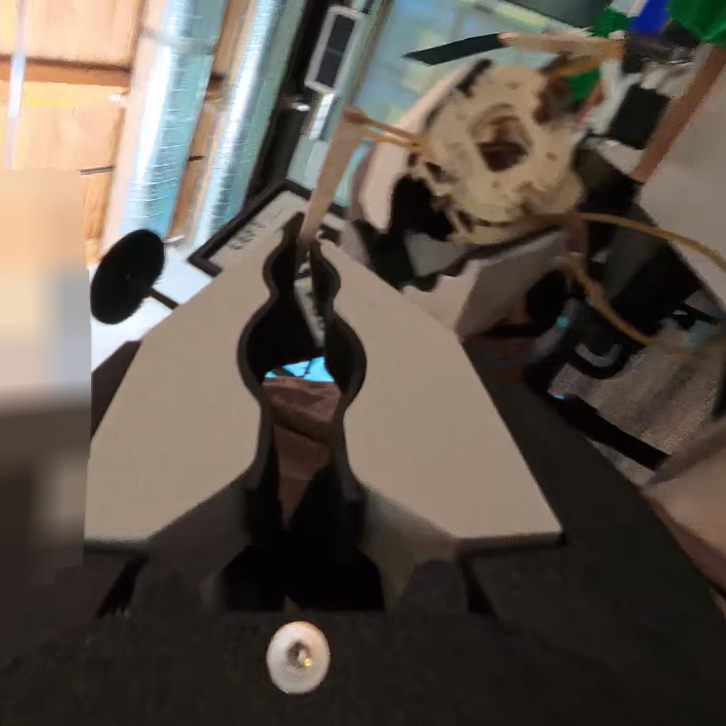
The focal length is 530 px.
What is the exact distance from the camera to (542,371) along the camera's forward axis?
42.9 cm

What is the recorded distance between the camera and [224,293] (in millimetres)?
105

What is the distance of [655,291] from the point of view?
48.61 inches

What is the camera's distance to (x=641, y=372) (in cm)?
242.1

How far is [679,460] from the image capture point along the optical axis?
0.415m

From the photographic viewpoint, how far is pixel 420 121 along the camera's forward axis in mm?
175

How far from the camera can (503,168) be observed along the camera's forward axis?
0.431ft

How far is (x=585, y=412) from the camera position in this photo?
72.0cm

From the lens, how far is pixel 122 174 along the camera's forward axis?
3.138 meters

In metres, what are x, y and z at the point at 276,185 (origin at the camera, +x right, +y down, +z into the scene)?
(-0.148, -0.305, 0.833)
